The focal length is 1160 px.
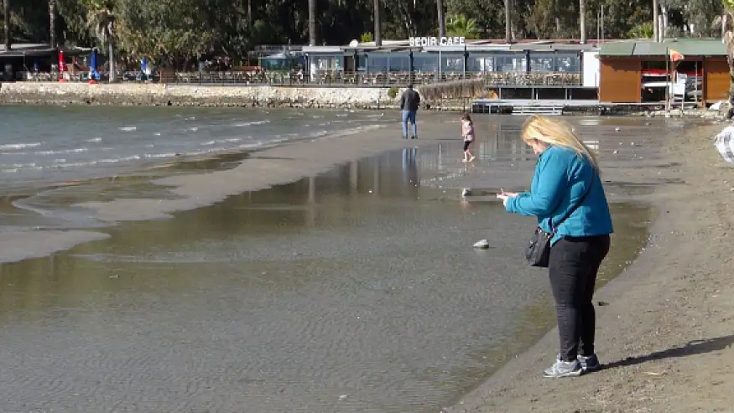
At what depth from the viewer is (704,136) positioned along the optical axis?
3119 cm

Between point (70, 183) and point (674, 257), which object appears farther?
point (70, 183)

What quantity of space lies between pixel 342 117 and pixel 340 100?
1101 cm

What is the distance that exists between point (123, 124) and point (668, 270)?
1761 inches

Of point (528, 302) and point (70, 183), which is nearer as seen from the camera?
point (528, 302)

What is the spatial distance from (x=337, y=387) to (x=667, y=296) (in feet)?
11.0

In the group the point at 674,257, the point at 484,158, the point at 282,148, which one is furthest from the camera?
the point at 282,148

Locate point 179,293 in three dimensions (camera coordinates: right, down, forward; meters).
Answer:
(-1.68, 0.78, 10.43)

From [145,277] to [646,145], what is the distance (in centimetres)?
1970

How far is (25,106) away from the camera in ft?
251

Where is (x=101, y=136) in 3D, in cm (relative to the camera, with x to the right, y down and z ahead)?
(-1001, -265, 4372)

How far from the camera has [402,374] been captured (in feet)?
24.9

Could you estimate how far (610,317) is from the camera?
8.82 m

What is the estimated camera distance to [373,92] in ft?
210

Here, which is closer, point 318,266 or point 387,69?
point 318,266

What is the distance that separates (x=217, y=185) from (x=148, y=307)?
11279 mm

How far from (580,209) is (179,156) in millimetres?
25035

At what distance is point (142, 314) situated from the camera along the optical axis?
9.52m

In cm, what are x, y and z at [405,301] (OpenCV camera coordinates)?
(33, 81, 990)

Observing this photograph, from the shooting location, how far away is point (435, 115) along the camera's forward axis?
51815mm

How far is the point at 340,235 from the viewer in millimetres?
14111

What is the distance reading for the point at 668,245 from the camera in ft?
40.5

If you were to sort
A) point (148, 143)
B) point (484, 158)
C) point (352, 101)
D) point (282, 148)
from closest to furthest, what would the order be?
1. point (484, 158)
2. point (282, 148)
3. point (148, 143)
4. point (352, 101)
